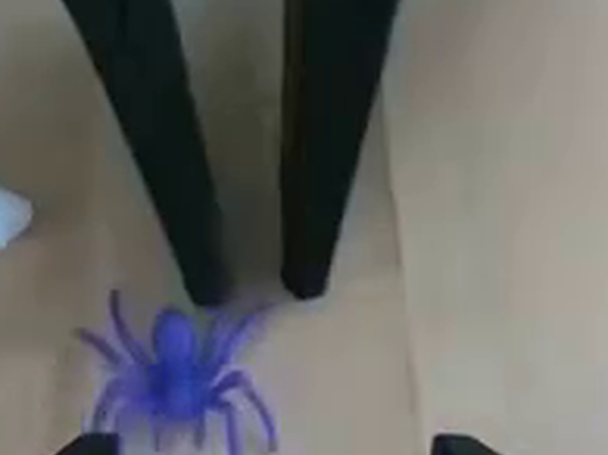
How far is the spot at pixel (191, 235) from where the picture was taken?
The spot at pixel (191, 235) sits about 13 cm away.
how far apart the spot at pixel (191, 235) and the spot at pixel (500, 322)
Somewhere around 5 cm.
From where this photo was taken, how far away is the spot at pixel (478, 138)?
Looks like 16 cm.
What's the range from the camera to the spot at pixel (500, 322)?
Maybe 15 cm.
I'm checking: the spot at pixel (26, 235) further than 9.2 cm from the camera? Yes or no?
yes
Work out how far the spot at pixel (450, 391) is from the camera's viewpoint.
About 14 cm from the camera.
